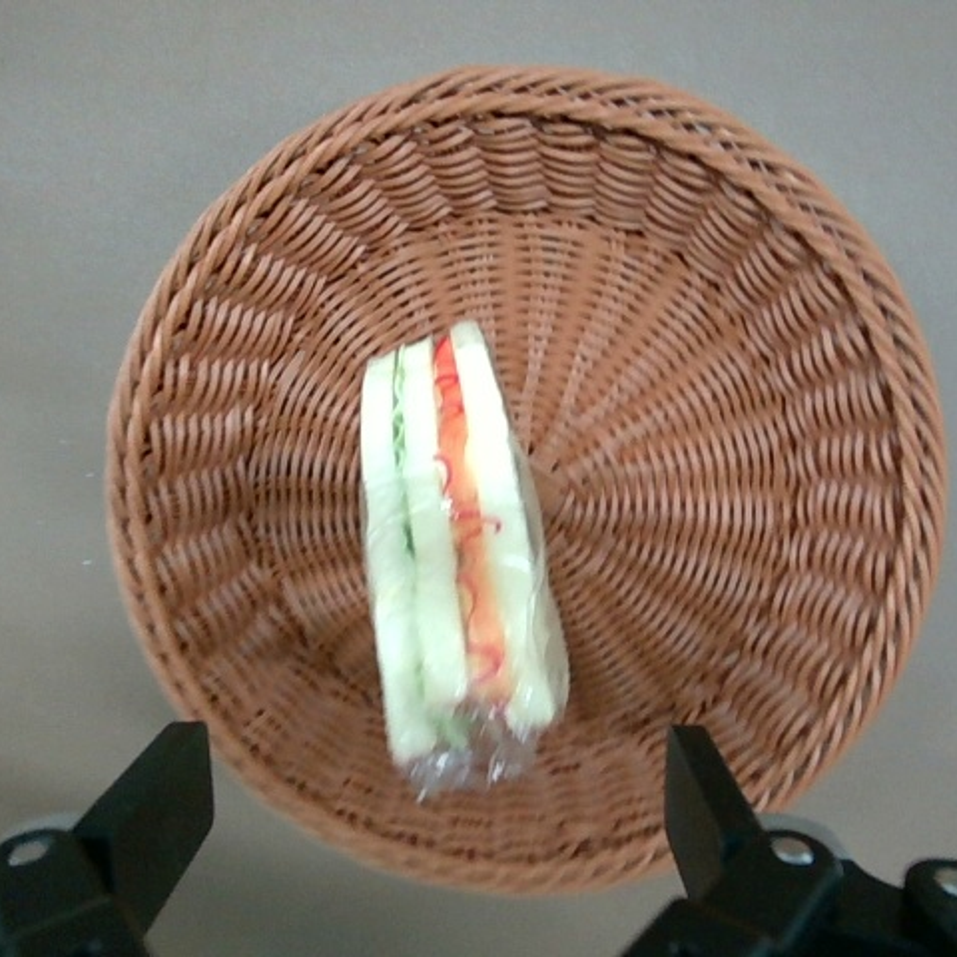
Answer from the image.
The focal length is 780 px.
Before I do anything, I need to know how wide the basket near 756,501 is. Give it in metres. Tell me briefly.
The physical width of the basket near 756,501 comes out to 0.29m.
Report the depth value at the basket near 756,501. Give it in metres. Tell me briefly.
The basket near 756,501 lies at roughly 0.30m from the camera.
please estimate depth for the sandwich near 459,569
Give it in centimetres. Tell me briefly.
The sandwich near 459,569 sits 22cm from the camera.
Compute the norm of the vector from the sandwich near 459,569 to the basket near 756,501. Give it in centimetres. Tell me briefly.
The 3D distance between the sandwich near 459,569 and the basket near 756,501 comes to 14cm.
